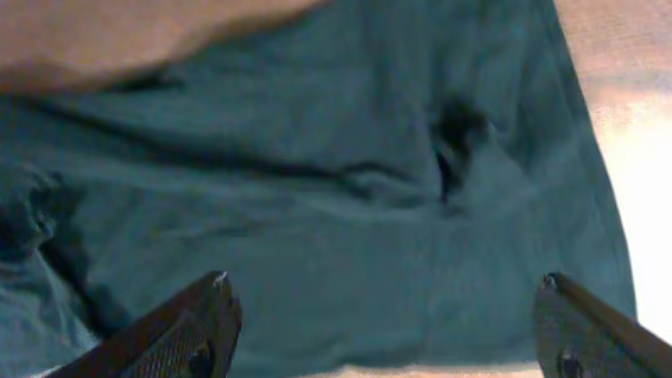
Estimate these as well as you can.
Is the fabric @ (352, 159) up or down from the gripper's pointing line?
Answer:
You'd move down.
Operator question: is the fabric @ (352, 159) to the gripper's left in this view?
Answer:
Yes.
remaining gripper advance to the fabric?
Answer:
Looks like 17.5 centimetres.
